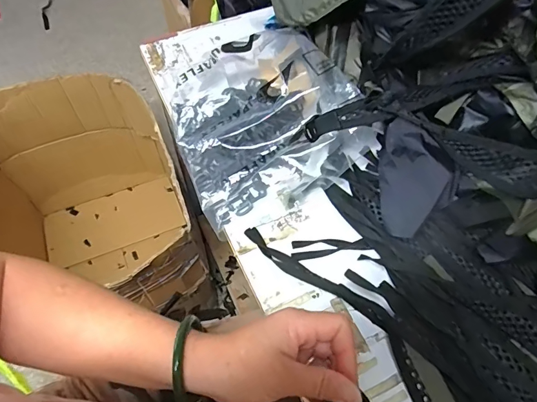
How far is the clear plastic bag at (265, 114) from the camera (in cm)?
57.6
